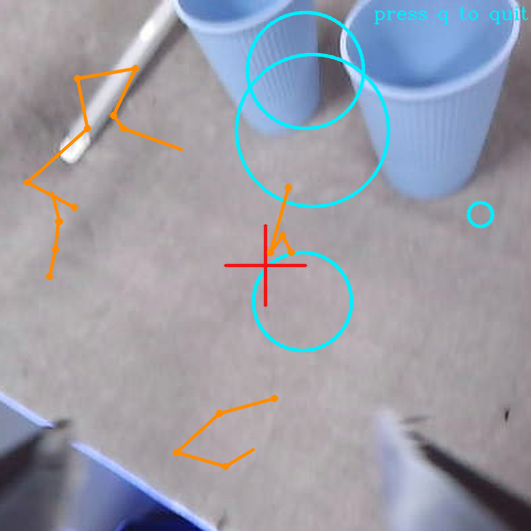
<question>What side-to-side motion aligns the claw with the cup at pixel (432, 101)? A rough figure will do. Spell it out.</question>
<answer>Right nine centimetres</answer>
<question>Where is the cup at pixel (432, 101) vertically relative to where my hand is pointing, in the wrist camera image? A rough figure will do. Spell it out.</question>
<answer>Up seven centimetres</answer>
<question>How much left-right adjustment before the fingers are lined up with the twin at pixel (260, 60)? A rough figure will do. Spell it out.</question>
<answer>Right two centimetres</answer>
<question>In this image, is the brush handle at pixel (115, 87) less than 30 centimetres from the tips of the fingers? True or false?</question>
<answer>False</answer>
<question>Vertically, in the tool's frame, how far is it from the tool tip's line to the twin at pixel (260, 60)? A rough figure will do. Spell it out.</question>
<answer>Up nine centimetres</answer>
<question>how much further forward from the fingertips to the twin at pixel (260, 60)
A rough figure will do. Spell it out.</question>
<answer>Twenty-seven centimetres</answer>
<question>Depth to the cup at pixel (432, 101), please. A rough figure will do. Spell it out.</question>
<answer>Twenty-seven centimetres</answer>
